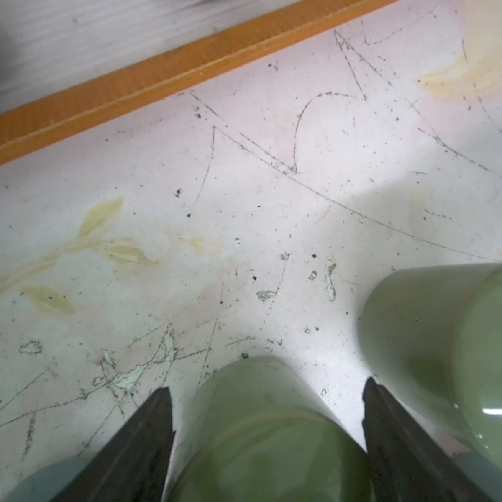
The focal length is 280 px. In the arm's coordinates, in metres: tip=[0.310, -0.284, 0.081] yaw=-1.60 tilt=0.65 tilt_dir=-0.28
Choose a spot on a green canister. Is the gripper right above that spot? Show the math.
Green canister: at (264, 434)
Going straight down, the gripper lands at: (269, 403)
Error right in the image ≈ -0.003 m
Error up in the image ≈ -0.005 m
Image right, in the arm's axes = (cos(yaw), sin(yaw)) = (cos(-1.60), sin(-1.60)) = (-0.029, -1.000)
Image up, in the arm's axes = (-sin(yaw), cos(yaw)) = (1.000, -0.029)
Move = error right · image right + error up · image up = -0.003 · (-0.029, -1.000) + (-0.005) · (1.000, -0.029) = (-0.005, 0.003) m
New position = tip + move = (0.310, -0.284) + (-0.005, 0.003) = (0.305, -0.281) m
Distance to move = √((-0.005)² + 0.003²) = 0.006 m
Lined up (within 0.02 m)? 0.006 < 0.02, so yes
